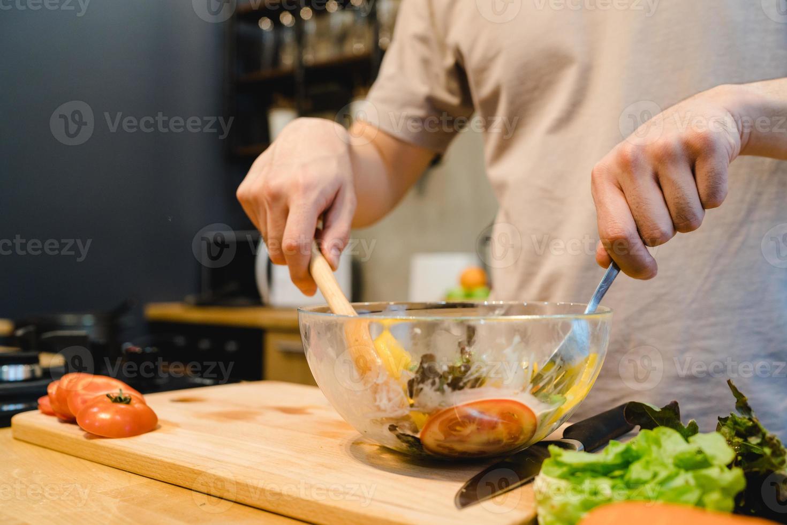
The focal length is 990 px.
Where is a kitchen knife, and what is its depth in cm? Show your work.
Location: (537, 454)
Edge pixels: (454, 501), (627, 403)
Size in pixels = √((627 − 454)² + (501 − 403)²) = 199 px
True size ≈ 15.1 cm
Depth = focal length × true size ÷ size in pixels = 990 × 15.1 ÷ 199 = 75.1 cm
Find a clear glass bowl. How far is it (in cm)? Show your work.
Location: (454, 372)
Edge pixels: (312, 372), (600, 367)
Size in pixels = √((600 − 312)² + (372 − 367)²) = 288 px
True size ≈ 21.7 cm
Depth = focal length × true size ÷ size in pixels = 990 × 21.7 ÷ 288 = 74.6 cm
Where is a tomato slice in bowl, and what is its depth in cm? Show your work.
Location: (478, 429)
Edge pixels: (420, 437), (537, 419)
Size in pixels = √((537 − 420)² + (437 − 419)²) = 118 px
True size ≈ 8.8 cm
Depth = focal length × true size ÷ size in pixels = 990 × 8.8 ÷ 118 = 73.8 cm
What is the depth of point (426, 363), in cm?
73.2
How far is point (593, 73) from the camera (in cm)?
114.7
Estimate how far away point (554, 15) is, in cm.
114.2
